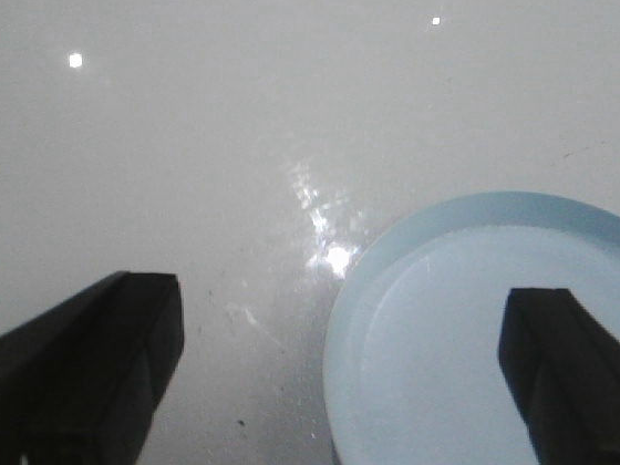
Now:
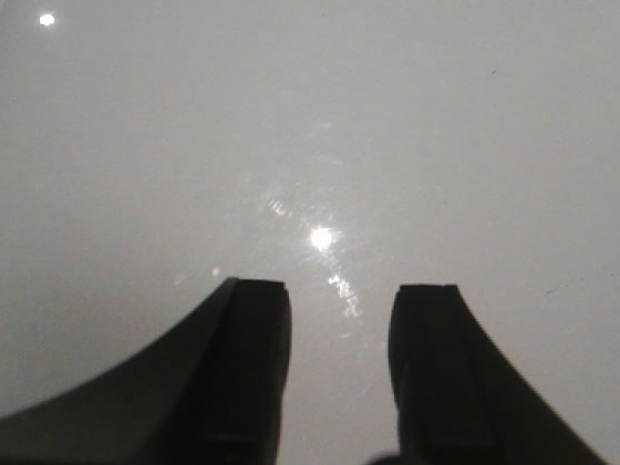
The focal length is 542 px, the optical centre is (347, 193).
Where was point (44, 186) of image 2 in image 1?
[30, 78]
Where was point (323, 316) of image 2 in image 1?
[318, 184]
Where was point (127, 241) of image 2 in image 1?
[111, 123]
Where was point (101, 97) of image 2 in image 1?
[95, 3]
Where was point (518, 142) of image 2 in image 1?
[534, 25]
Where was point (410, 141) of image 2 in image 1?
[416, 28]
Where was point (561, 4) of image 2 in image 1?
out of view
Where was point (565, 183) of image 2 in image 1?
[586, 59]
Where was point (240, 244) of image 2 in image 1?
[231, 122]
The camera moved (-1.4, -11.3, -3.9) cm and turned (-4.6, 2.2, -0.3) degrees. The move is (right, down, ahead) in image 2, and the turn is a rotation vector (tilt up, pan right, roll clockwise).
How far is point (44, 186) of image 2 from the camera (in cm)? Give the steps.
In image 1: (30, 78)
Lens distortion: small
Without the rotation = (30, 78) rotated by (4.6, -2.2, 0.3) degrees = (-5, 26)
Disparity in y = 26 - 186 = -160 px
Pixels from centre = 26 - 193 = -167 px
Depth = (focal length · move down - pixels from centre · move ahead) / disparity = (542 · (-11.3) - (-167) · (-3.9)) / (-160) = (-6124.6 - 651.3) / (-160) = -6775.9 / (-160) = 42.3 cm
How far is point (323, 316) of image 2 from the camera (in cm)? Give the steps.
In image 1: (318, 184)
Lens distortion: small
Without the rotation = (318, 184) rotated by (4.6, -2.2, 0.3) degrees = (297, 140)
Disparity in y = 140 - 316 = -176 px
Pixels from centre = 140 - 193 = -53 px
Depth = (focal length · move down - pixels from centre · move ahead) / disparity = (542 · (-11.3) - (-53) · (-3.9)) / (-176) = (-6124.6 - 206.7) / (-176) = -6331.3 / (-176) = 36.0 cm
